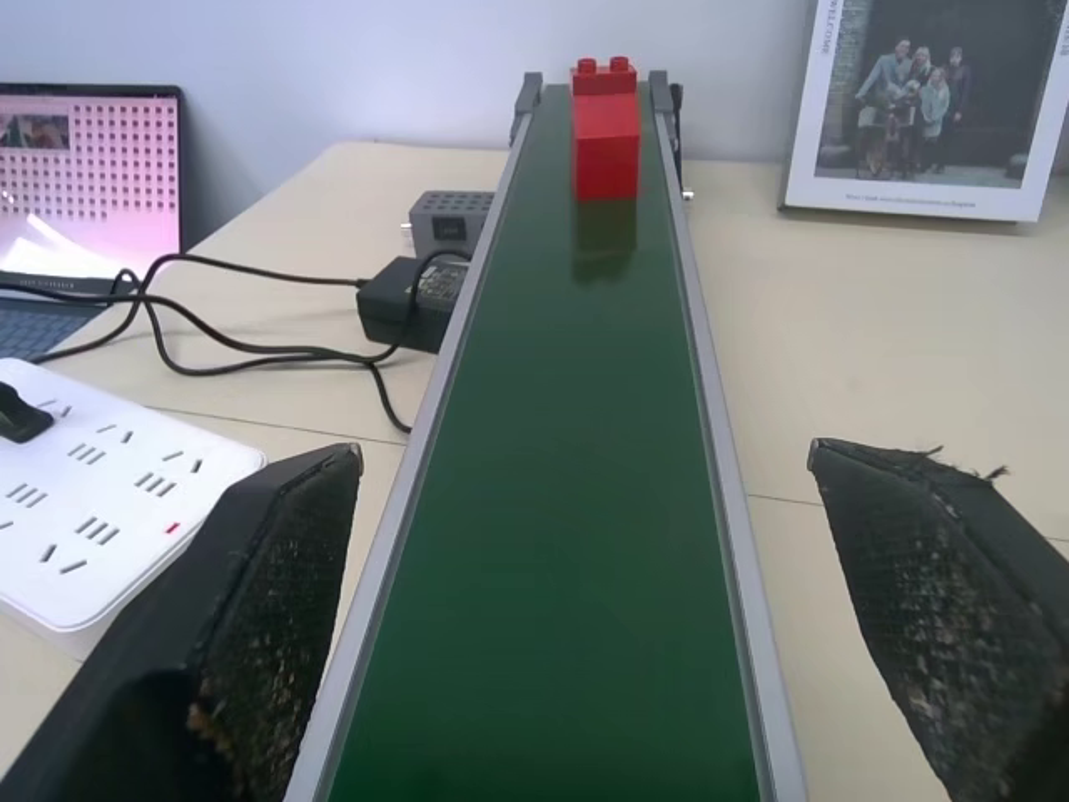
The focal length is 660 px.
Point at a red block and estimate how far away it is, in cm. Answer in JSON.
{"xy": [607, 124], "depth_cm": 33.3}
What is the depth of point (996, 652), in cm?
6.2
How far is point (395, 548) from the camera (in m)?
0.16
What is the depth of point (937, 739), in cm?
7.1
